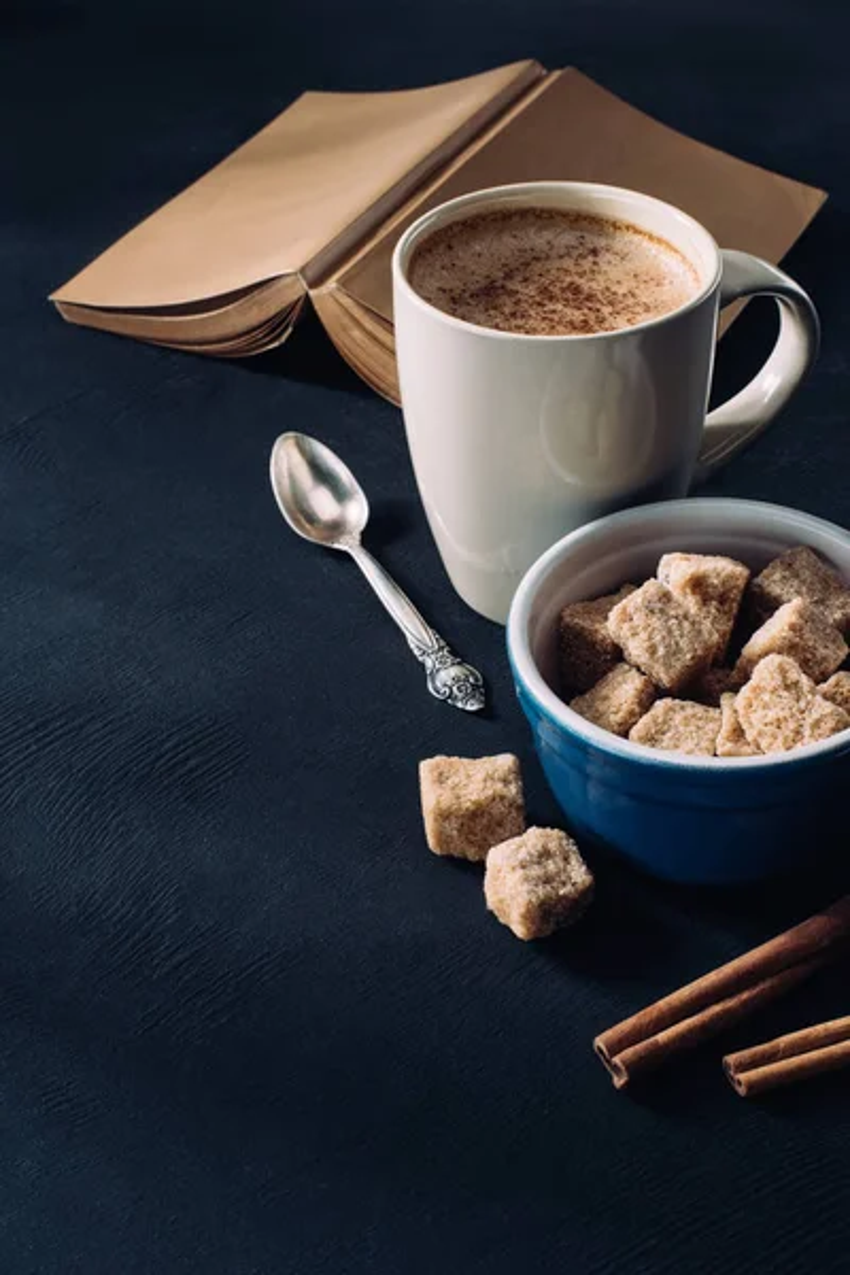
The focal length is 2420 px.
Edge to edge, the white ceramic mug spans 86 millimeters.
